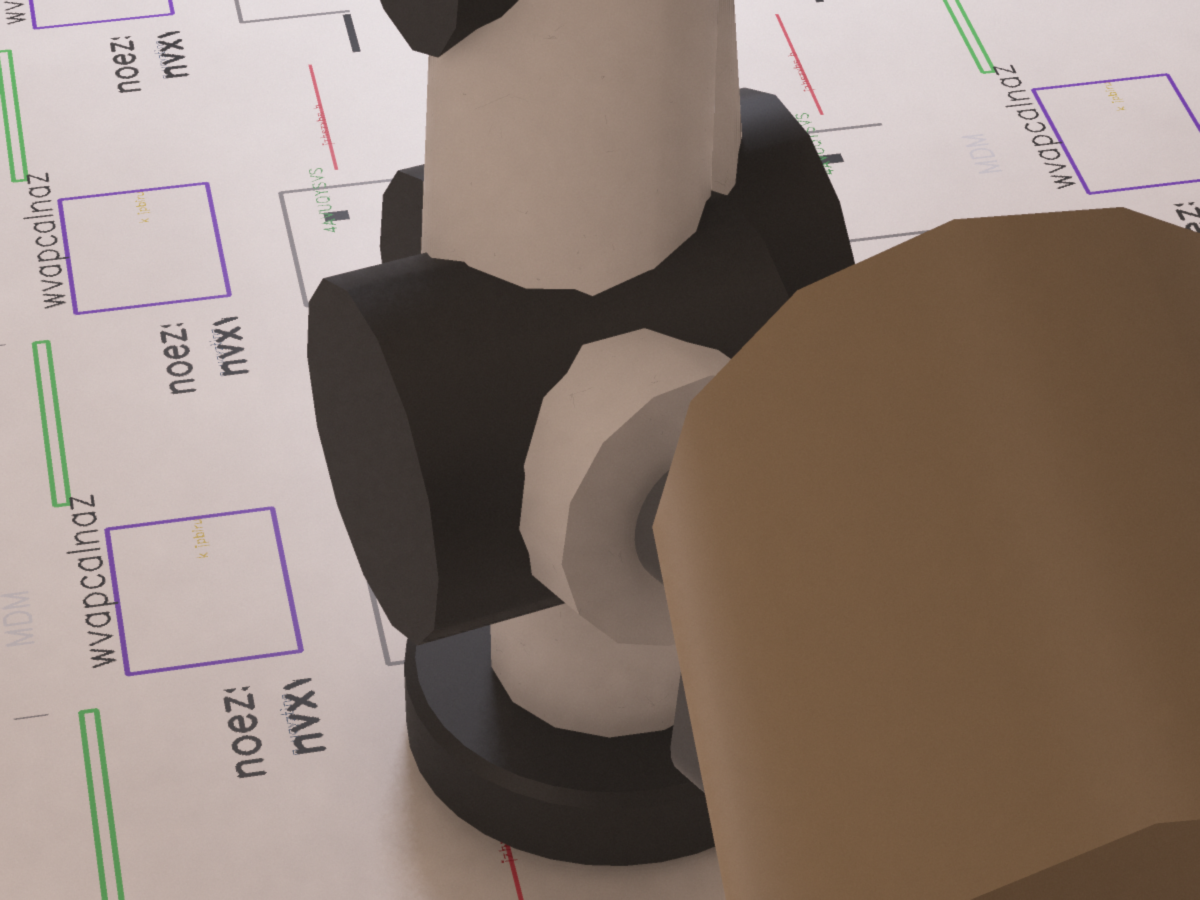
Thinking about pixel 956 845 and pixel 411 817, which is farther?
pixel 411 817

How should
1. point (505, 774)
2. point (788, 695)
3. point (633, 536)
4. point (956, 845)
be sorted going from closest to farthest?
point (956, 845) < point (788, 695) < point (633, 536) < point (505, 774)

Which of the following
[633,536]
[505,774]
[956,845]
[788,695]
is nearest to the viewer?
[956,845]

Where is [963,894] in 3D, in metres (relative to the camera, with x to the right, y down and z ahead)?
(0.043, 0.052, 0.397)

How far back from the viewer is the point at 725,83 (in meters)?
1.01

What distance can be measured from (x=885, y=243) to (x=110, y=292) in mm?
319

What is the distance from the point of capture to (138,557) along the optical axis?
1.25m

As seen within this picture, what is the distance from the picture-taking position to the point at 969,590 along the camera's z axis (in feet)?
1.41

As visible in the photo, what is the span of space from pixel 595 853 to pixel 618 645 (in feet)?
0.24

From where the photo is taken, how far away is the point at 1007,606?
0.43 meters

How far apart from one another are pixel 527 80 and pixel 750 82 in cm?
55.1

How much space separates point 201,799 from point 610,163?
31.7 centimetres

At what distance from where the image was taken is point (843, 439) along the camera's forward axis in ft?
1.51

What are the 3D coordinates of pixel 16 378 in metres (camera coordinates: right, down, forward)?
(-0.230, -0.028, 1.332)

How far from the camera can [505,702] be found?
45.08 inches

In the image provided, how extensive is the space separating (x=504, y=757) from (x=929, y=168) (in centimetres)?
42.6

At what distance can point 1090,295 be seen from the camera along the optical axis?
0.47 meters

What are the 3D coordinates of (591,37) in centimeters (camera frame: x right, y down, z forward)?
(-0.2, -11.6, 95.2)

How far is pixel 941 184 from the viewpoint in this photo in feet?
4.71

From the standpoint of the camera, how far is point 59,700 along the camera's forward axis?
1.19 m

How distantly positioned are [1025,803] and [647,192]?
57.1cm

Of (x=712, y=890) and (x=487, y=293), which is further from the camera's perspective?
(x=712, y=890)

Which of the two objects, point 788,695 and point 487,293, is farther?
point 487,293
